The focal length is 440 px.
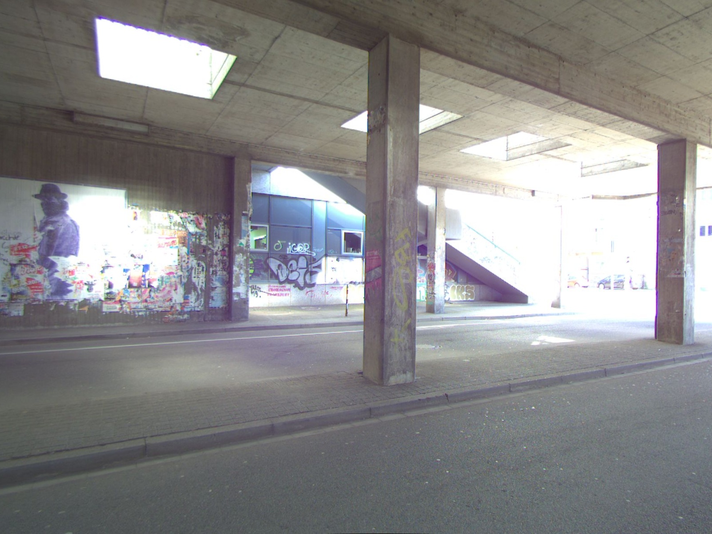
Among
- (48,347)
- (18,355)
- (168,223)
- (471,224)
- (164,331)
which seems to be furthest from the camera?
(471,224)

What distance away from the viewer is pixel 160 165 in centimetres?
1179

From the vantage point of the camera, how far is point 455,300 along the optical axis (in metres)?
19.1

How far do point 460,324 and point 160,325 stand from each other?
25.6 ft

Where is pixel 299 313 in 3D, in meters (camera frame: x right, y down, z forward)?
(-1.78, 1.40, 13.97)

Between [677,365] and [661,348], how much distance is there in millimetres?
1152

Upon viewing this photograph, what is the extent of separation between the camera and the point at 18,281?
412 inches

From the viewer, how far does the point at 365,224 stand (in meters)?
5.47

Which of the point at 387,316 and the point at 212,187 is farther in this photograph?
the point at 212,187

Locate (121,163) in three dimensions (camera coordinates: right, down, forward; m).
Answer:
(-5.83, -2.48, 11.36)

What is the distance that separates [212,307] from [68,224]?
3838 millimetres

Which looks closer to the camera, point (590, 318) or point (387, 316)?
point (387, 316)

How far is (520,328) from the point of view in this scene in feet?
36.5

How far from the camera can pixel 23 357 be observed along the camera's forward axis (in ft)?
24.2

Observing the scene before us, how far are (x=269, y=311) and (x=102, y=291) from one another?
186 inches

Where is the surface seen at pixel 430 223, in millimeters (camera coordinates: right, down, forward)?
(2739, -1539, 15848)

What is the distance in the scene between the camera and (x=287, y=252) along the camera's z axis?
17.1 metres

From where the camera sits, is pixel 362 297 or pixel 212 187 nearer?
pixel 362 297

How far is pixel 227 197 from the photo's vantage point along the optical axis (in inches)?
495

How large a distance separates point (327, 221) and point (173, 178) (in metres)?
6.93

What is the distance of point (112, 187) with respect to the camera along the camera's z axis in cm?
1129

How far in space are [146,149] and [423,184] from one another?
353 inches

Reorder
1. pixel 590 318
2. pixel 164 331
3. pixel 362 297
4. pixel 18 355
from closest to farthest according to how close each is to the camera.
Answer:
pixel 362 297
pixel 18 355
pixel 164 331
pixel 590 318
